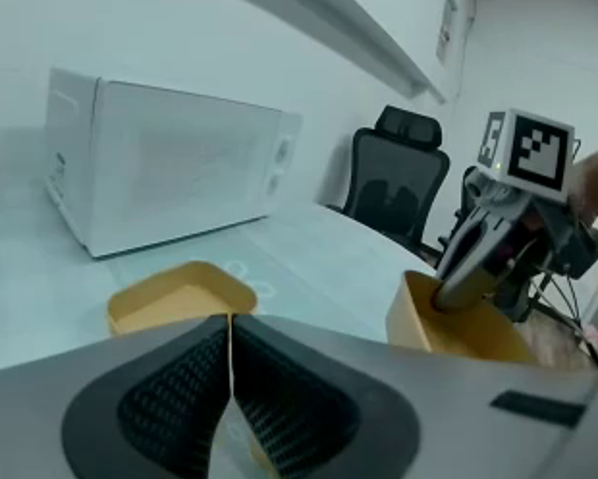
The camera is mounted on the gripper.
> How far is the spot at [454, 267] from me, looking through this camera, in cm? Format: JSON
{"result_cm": 30.5}
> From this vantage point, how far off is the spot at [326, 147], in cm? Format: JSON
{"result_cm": 148.2}
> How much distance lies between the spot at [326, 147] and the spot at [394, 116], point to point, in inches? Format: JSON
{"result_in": 15.4}
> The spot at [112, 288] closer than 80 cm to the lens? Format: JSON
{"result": true}
